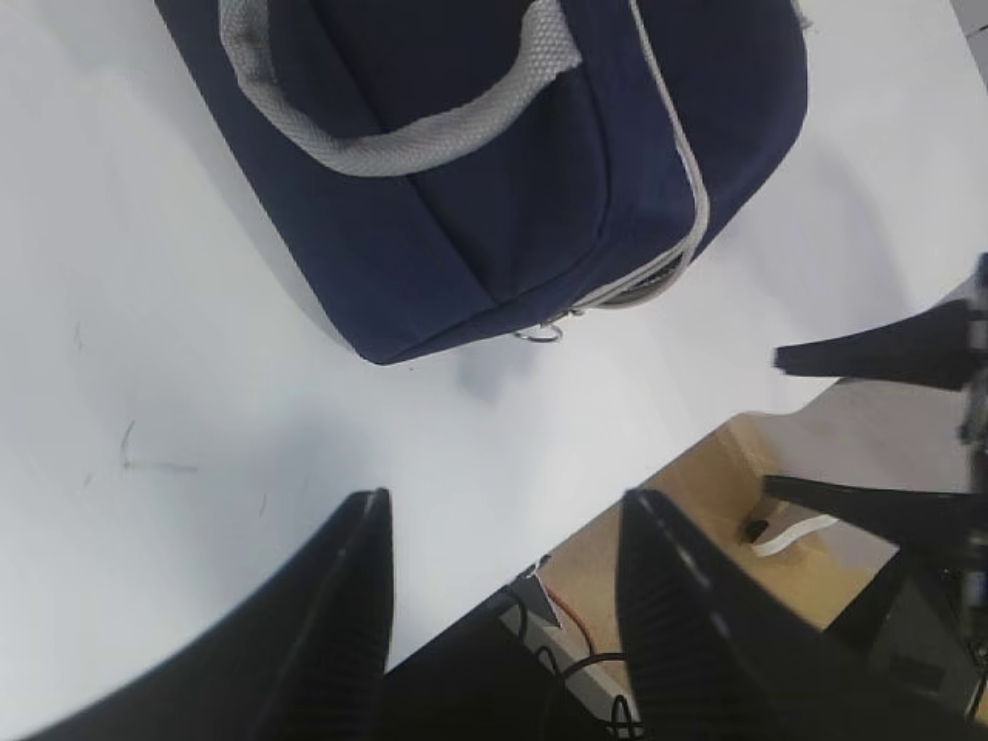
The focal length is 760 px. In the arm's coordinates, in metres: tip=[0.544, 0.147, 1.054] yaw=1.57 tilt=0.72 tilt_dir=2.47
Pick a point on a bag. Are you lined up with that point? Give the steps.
Bag: pixel (494, 169)
Where the gripper would land if it went straight down: (228, 501)
Gap right in the picture: about 0.039 m
Gap up in the picture: about 0.100 m
Picture right, in the arm's axes = (cos(yaw), sin(yaw)) = (cos(1.57), sin(1.57)) = (0.001, 1.000)
Picture up, in the arm's axes = (-sin(yaw), cos(yaw)) = (-1.000, 0.001)
Move = gap right * picture right + gap up * picture up = 0.039 * (0.001, 1.000) + 0.100 * (-1.000, 0.001) = (-0.100, 0.039) m
New position = tip + move = (0.544, 0.147) + (-0.100, 0.039) = (0.444, 0.186) m
Length of the move = sqrt((-0.100)^2 + 0.039^2) = 0.107 m
Lined up (within 0.02 m)? 0.107 >= 0.02, so no
